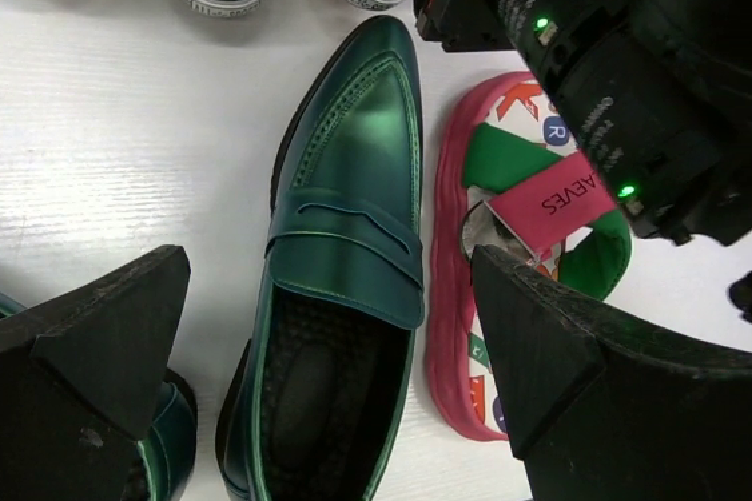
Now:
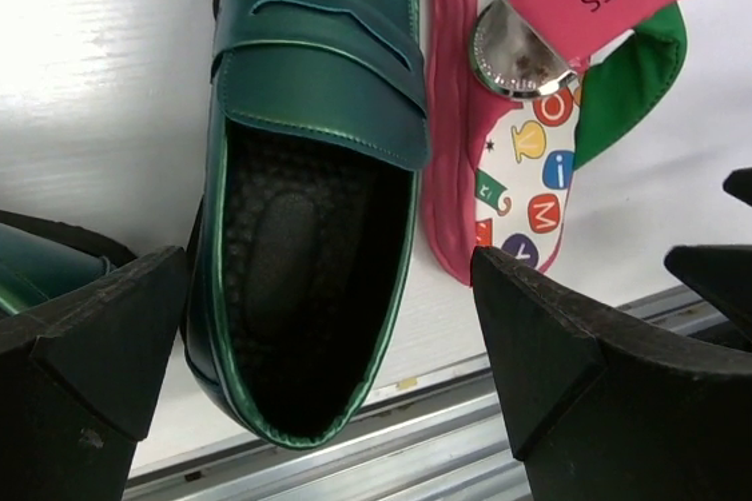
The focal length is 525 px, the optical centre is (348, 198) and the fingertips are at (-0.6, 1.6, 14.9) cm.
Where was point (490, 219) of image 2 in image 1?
[482, 376]
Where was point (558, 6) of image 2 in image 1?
[526, 208]
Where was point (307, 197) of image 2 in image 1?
[329, 348]
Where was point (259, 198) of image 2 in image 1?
[292, 346]
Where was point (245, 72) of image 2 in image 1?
[289, 253]
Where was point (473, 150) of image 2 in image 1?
[466, 316]
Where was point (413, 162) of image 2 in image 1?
[410, 323]
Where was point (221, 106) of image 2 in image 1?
[270, 275]
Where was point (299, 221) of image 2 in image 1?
[322, 367]
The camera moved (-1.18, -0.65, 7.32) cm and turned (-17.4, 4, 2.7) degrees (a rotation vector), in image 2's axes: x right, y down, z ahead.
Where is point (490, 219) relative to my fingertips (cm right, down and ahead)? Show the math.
Same point in image 1: (482, 376)
Lens distortion: small
Corrected for the turn = (482, 376) rotated by (17.4, -4, -2.7) degrees = (442, 204)
Shift in x = 442 - 490 = -48 px
Pixels from centre = 442 - 348 = 94 px
Depth = (focal length · move right - pixels from centre · move ahead) / shift = (525 · (-1.18) - 94 · 7.32) / (-48) = (-619.5 - 688.08) / (-48) = -1307.58 / (-48) = 27.2 cm
Right of the camera = (x - centre x) · depth / focal length = (490 - 348) · 27.2 / 525 = 7.4 cm
Down from the camera = (y - centre y) · depth / focal length = (219 - 198) · 27.2 / 525 = 1.1 cm
From the fingertips = (right, down, depth) - fingertips = (7.4, 1.1, 27.2) - (-0.6, 1.6, 14.9) = (8.0, -0.5, 12.3) cm
Would closing now pinch that exact spot? no
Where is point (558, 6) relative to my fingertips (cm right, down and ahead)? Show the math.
Same point in image 1: (526, 208)
Lens distortion: small
Corrected for the turn = (526, 208) rotated by (17.4, -4, -2.7) degrees = (489, 38)
Shift in x = 489 - 558 = -69 px
Pixels from centre = 489 - 348 = 141 px
Depth = (focal length · move right - pixels from centre · move ahead) / shift = (525 · (-1.18) - 141 · 7.32) / (-69) = (-619.5 - 1032.12) / (-69) = -1651.62 / (-69) = 23.9 cm
Right of the camera ≈ 9.7 cm
Down from the camera ≈ -8.9 cm
From the fingertips = (right, down, depth) - fingertips = (9.7, -8.9, 23.9) - (-0.6, 1.6, 14.9) = (10.3, -10.5, 9.0) cm
Would closing now pinch that exact spot? no
